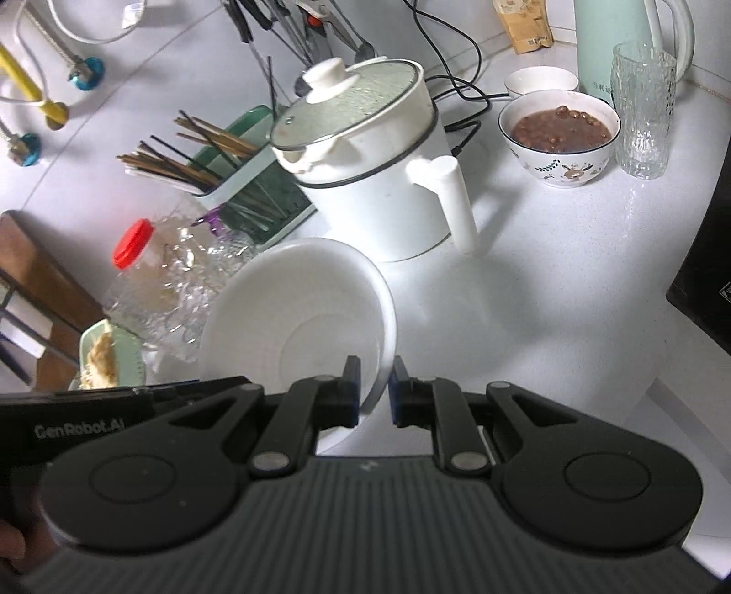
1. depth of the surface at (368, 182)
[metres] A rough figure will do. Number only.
0.29
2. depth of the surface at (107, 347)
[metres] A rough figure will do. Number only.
0.32
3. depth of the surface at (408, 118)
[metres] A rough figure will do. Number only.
0.26
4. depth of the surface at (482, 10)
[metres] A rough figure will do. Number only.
0.53
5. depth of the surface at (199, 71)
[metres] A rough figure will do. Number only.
0.39
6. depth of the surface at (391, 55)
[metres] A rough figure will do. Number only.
0.52
